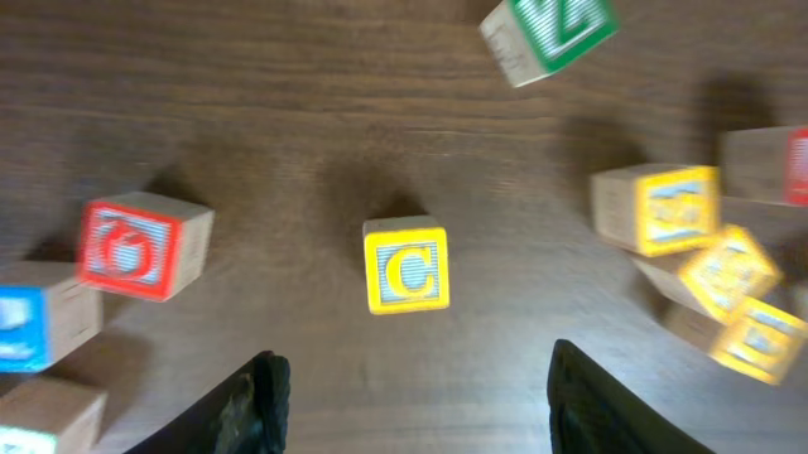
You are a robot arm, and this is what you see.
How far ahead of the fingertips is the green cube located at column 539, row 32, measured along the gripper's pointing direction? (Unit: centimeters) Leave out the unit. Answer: 8.6
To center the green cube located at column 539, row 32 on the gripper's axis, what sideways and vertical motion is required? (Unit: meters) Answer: right by 0.048, up by 0.071
